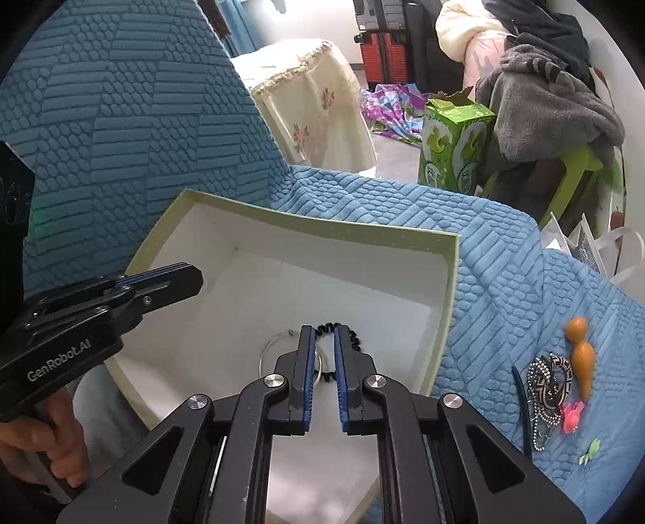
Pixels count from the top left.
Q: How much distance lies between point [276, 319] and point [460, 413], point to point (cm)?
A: 19.9cm
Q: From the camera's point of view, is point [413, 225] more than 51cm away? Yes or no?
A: No
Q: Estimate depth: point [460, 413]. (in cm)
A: 5.6cm
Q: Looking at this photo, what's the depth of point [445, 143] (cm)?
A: 49.1cm
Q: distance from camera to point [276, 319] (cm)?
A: 23.6cm
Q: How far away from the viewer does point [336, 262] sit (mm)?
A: 198mm
